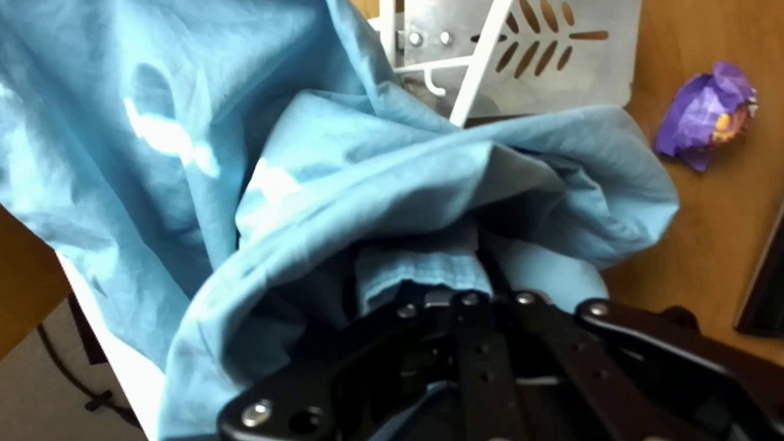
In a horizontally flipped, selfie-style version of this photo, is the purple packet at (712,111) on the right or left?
Left.

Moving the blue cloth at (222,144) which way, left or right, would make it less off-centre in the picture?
Right.

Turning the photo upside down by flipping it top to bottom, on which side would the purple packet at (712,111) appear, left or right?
Right.

